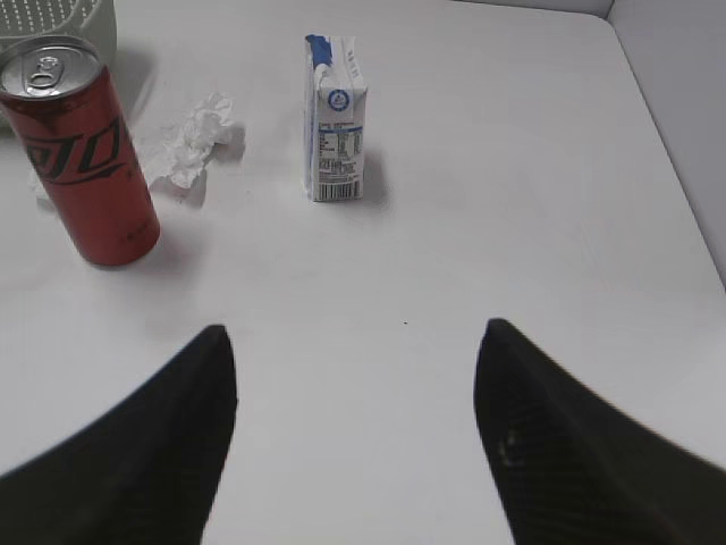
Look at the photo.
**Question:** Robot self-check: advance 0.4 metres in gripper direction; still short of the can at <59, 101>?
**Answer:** Nope

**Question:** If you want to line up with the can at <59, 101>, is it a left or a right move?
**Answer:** Left

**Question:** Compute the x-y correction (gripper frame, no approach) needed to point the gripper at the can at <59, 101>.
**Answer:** 0.143 metres left, then 0.026 metres up

